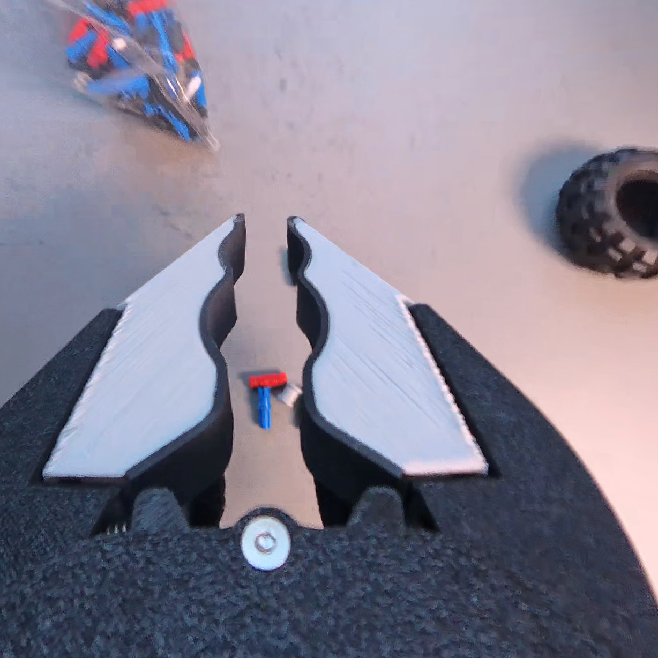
the depth at the point at (491, 154), in m? A rough figure will do.
=> approx. 0.20 m
the depth at the point at (650, 195), in m? A rough figure will do.
=> approx. 0.20 m
the depth at the point at (600, 318), in m? A rough figure will do.
=> approx. 0.20 m
the depth at the point at (650, 391), in m? A rough figure will do.
=> approx. 0.20 m
